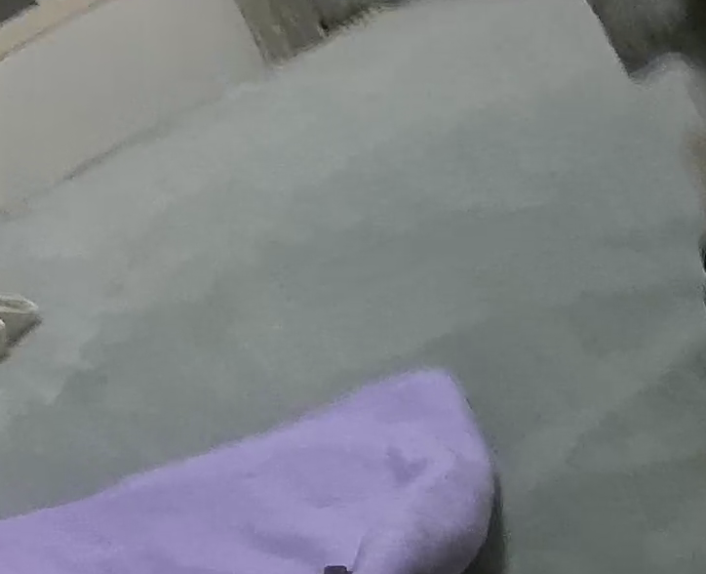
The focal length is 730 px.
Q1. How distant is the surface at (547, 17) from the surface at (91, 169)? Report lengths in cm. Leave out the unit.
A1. 88.6

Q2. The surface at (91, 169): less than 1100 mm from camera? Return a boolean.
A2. False

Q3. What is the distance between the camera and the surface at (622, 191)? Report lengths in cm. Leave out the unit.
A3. 36.0

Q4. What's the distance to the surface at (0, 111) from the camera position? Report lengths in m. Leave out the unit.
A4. 2.361

